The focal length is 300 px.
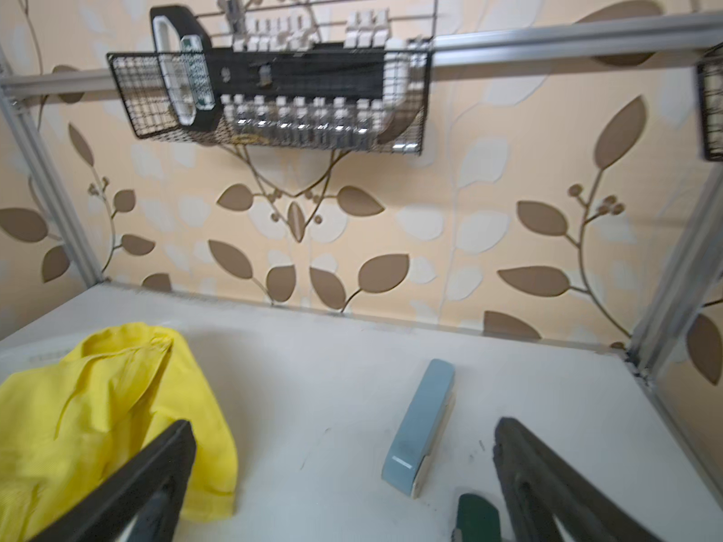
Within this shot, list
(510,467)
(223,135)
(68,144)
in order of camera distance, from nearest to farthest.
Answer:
(510,467)
(223,135)
(68,144)

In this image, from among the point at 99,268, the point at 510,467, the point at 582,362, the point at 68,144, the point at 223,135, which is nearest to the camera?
the point at 510,467

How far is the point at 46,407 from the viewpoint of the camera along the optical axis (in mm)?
288

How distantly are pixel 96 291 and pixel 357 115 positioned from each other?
76.8 centimetres

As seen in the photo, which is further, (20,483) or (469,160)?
(469,160)

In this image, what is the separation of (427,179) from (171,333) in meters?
0.425

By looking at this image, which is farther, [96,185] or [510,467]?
[96,185]

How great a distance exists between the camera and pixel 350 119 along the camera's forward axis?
1.035 ft

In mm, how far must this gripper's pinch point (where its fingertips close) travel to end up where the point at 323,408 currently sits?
363

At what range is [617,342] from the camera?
21.35 inches

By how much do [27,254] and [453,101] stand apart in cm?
92.2

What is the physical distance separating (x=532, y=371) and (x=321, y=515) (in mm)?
354

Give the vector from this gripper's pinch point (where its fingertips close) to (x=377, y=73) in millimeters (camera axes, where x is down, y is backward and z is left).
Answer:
(-223, -189, -21)

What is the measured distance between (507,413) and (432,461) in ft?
0.421

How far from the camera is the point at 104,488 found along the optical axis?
6.3 centimetres

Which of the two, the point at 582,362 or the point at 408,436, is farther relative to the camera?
the point at 582,362

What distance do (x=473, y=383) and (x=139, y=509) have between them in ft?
1.522

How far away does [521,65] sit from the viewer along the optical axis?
39.7 centimetres

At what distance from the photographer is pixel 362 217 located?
537mm

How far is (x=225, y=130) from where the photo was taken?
0.382 metres

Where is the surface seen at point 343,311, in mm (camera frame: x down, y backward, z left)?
(80, -638, 38)

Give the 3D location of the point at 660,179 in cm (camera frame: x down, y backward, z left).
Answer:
(-11.4, -42.5, -39.7)

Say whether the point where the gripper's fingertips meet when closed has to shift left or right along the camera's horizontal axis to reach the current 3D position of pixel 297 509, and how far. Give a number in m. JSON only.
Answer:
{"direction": "left", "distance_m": 0.063}

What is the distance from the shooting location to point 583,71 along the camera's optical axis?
0.388m

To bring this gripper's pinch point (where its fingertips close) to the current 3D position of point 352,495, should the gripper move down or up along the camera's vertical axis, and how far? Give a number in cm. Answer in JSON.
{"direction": "down", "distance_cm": 18.2}

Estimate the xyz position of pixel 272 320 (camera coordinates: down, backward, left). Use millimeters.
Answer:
(93, -596, 177)

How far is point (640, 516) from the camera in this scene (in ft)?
1.070
